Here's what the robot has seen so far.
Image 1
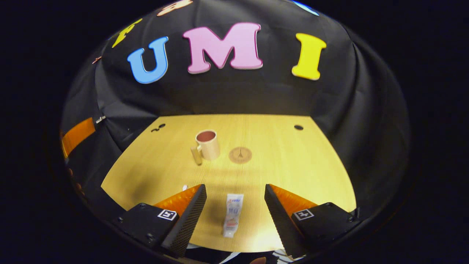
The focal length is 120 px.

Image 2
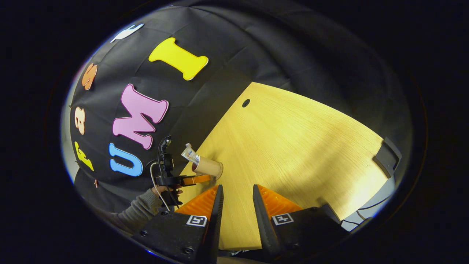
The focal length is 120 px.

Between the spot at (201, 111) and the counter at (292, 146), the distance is 524 mm.
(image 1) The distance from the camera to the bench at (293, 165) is 357 mm.
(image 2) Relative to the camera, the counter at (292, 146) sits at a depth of 251 mm.
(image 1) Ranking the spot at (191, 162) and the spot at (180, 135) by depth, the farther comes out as the spot at (180, 135).
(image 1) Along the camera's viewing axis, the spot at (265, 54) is 407 mm out.
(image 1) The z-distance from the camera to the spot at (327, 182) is 264 mm.
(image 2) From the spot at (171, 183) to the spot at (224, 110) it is 515 mm.
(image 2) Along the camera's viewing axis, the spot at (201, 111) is 623 mm out.
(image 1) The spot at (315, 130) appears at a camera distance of 515 mm.
